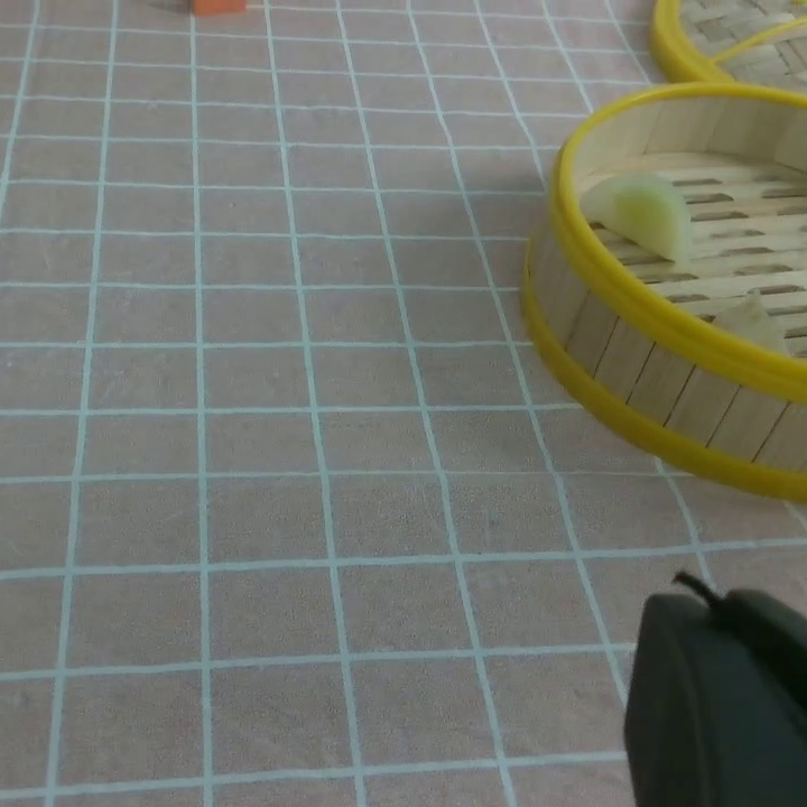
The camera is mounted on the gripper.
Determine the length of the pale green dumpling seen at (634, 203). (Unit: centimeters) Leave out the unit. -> 5.0
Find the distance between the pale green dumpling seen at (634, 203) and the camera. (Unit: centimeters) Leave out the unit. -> 48.0
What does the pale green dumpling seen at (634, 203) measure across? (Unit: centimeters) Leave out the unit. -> 3.1
